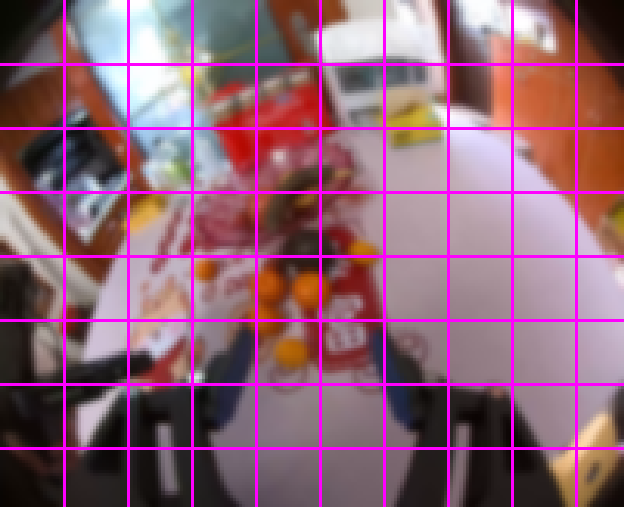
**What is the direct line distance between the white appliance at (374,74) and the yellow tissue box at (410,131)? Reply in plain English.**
I get 17.2 cm.

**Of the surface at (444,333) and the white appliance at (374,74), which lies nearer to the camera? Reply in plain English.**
The surface at (444,333) is nearer.

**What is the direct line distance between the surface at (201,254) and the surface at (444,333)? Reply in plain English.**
That's roughly 41.6 cm.

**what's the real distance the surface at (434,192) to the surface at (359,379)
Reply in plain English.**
Roughly 30.6 cm in a straight line.

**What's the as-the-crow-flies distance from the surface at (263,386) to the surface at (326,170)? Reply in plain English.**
Around 29.4 cm, point to point.

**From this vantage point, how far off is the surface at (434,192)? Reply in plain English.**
Roughly 34.0 cm.

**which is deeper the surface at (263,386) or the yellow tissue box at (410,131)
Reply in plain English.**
The more distant is the yellow tissue box at (410,131).

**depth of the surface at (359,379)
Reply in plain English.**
About 22.2 cm from the camera.

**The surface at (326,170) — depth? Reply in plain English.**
The camera is 32.0 cm from the surface at (326,170).

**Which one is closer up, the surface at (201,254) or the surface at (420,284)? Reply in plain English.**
Pretty sure it's the surface at (420,284).

